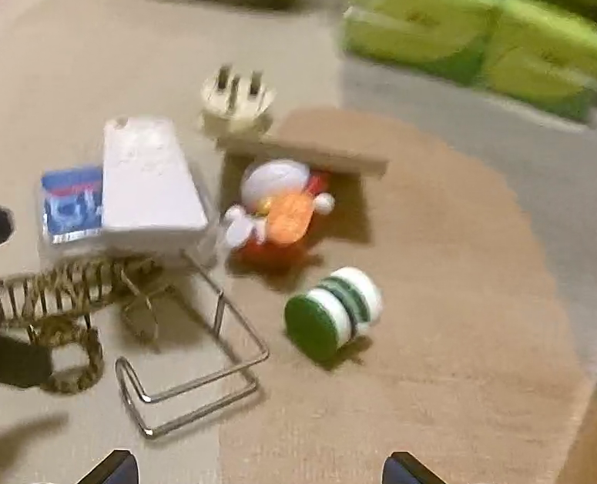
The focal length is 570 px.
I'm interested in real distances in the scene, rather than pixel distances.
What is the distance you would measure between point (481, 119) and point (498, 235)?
0.534ft

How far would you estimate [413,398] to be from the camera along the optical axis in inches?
9.23

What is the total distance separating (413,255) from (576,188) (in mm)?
198

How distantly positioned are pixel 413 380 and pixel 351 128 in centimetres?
21.3

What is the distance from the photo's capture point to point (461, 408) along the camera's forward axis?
235 millimetres

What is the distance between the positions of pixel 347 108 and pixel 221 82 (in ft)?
0.341

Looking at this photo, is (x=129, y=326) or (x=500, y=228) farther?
(x=500, y=228)

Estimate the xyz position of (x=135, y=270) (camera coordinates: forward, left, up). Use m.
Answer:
(0.249, 0.072, -0.012)

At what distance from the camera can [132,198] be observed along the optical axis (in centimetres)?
20.7

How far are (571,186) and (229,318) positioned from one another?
307 millimetres

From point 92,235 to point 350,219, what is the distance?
0.472 feet

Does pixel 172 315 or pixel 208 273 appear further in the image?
pixel 208 273

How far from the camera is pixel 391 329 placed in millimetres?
263

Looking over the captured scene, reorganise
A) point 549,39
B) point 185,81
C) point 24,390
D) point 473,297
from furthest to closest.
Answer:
1. point 549,39
2. point 185,81
3. point 473,297
4. point 24,390

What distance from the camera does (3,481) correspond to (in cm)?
16.9

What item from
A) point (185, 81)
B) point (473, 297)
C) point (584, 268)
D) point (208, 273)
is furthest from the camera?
point (185, 81)

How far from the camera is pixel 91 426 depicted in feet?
0.639

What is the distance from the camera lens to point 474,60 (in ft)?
1.626

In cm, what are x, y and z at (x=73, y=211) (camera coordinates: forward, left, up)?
(23.6, 9.6, 1.5)

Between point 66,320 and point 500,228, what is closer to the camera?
point 66,320

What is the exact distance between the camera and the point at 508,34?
47.6 centimetres

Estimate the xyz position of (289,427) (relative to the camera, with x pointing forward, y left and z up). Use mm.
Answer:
(212, 3, -70)

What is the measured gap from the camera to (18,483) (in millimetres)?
170
